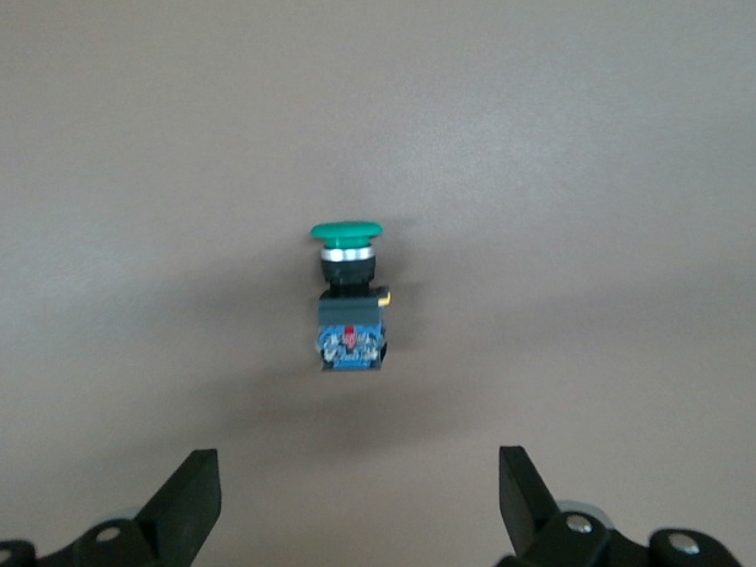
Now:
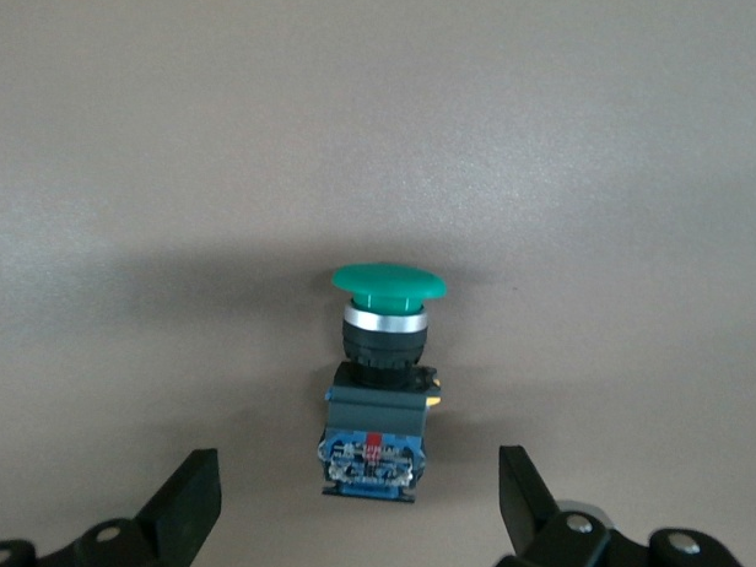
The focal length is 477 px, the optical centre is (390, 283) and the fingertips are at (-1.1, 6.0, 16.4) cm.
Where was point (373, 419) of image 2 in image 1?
[347, 317]
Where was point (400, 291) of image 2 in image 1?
[354, 232]
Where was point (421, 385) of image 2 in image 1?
[376, 293]
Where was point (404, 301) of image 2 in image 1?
[358, 239]
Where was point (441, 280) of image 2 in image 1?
[380, 224]
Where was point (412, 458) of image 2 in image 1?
[376, 339]
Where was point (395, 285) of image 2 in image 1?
[351, 230]
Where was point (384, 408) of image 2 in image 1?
[354, 309]
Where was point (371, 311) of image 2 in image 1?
[337, 248]
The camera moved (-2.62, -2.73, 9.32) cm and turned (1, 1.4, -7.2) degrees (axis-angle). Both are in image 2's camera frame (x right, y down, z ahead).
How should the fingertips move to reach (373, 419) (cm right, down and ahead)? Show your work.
Match in image 1: (347, 317)
Lens distortion: small
Without the rotation = (347, 317) rotated by (-1, -1.4, 7.2) degrees = (331, 319)
Parallax in y = 319 − 419 = -100 px
Pixels from centre = 319 − 283 = 36 px
Depth = (focal length × move down − pixels from centre × move ahead) / parallax = (477 × (-2.73) − 36 × 9.32) / (-100) = (-1302.21 − 335.52) / (-100) = -1637.73 / (-100) = 16.4 cm
Right of the camera = (x − centre x) × depth / focal length = (373 − 390) × 16.4 / 477 = -0.6 cm
Down from the camera = (y − centre y) × depth / focal length = (419 − 283) × 16.4 / 477 = 4.7 cm
From the fingertips = (right, down, depth) − fingertips = (-0.6, 4.7, 16.4) − (-1.1, 6.0, 16.4) = (0.5, -1.3, 0.0) cm
Would the fingertips close on that exact spot? maybe
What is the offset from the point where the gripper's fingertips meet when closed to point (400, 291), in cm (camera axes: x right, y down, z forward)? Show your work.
Match in image 1: (354, 232)
Lens distortion: small
Without the rotation = (354, 232) rotated by (-1, -1.4, 7.2) degrees = (349, 235)
Parallax in y = 235 − 291 = -56 px
Pixels from centre = 235 − 283 = -48 px
Depth = (focal length × move down − pixels from centre × move ahead) / parallax = (477 × (-2.73) − (-48) × 9.32) / (-56) = (-1302.21 − (-447.36)) / (-56) = -854.85 / (-56) = 15.3 cm
Right of the camera = (x − centre x) × depth / focal length = (400 − 390) × 15.3 / 477 = 0.3 cm
Down from the camera = (y − centre y) × depth / focal length = (291 − 283) × 15.3 / 477 = 0.3 cm
From the fingertips = (right, down, depth) − fingertips = (0.3, 0.3, 15.3) − (-1.1, 6.0, 16.4) = (1.4, -5.7, -1.1) cm
Would the fingertips close on that exact spot? no
